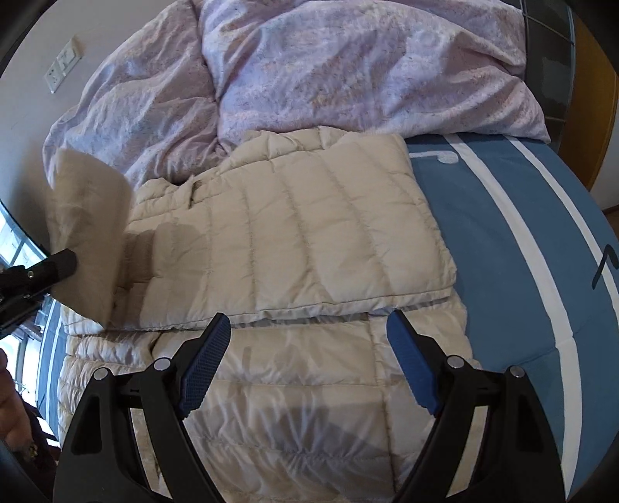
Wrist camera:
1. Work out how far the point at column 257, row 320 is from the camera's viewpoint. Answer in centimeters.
16.1 centimeters
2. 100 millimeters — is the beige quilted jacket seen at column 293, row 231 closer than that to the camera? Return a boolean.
False
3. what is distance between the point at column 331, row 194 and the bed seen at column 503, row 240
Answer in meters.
0.178 meters
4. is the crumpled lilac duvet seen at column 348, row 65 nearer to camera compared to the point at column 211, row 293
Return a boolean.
False
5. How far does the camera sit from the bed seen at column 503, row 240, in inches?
6.9 inches
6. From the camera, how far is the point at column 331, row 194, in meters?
0.202 meters
